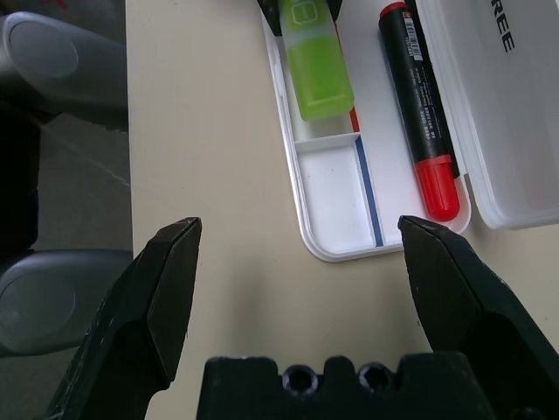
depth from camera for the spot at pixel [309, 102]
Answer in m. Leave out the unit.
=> 0.172
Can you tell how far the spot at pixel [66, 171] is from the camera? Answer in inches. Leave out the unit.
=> 38.2
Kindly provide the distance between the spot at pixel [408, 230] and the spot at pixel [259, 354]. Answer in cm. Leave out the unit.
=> 10.2
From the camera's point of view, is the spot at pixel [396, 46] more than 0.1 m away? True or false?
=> True
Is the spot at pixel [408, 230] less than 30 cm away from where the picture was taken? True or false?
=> True
